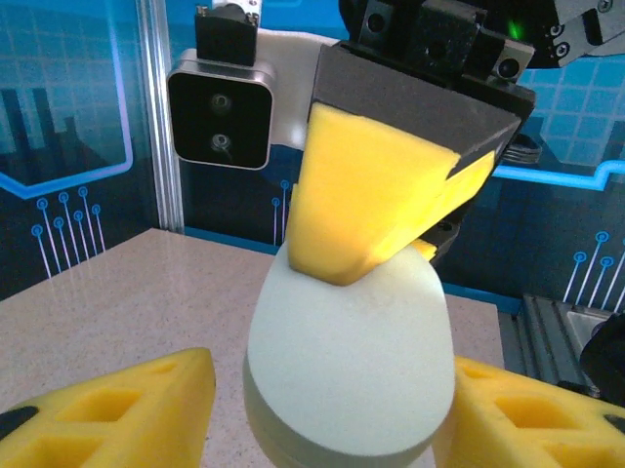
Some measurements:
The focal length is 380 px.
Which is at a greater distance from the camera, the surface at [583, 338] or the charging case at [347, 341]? The surface at [583, 338]
